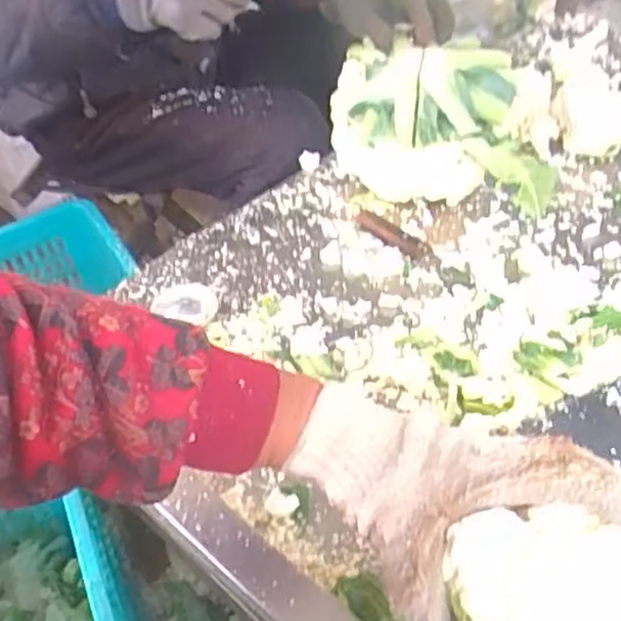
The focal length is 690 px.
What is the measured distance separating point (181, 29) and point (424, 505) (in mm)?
559

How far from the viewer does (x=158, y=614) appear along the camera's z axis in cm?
86.8

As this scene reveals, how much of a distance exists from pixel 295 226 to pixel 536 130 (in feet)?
1.168

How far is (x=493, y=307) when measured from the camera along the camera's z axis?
2.220 feet

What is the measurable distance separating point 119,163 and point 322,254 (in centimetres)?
39.0

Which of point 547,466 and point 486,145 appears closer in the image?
point 547,466

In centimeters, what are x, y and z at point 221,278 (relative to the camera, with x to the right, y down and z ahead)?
(-9.4, -3.4, 74.0)

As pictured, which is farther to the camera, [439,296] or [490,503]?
[439,296]

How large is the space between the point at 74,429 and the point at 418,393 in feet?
1.125

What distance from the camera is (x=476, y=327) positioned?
662mm

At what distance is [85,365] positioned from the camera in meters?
0.339

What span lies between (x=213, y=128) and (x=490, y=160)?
36.2 cm

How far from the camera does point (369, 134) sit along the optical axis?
2.462 feet

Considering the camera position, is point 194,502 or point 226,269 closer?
point 194,502

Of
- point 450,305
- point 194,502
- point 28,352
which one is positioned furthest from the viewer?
point 450,305

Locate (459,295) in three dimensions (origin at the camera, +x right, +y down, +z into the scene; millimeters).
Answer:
(151, -15, 698)

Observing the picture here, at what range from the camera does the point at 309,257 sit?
0.758 m

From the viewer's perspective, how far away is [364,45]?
79.0 cm

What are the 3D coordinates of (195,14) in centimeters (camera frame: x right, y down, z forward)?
(-11.5, -29.8, 70.7)

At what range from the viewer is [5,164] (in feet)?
4.492

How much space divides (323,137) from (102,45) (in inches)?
11.21

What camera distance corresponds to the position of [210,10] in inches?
27.77

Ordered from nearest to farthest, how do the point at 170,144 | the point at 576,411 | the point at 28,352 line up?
the point at 28,352 → the point at 576,411 → the point at 170,144
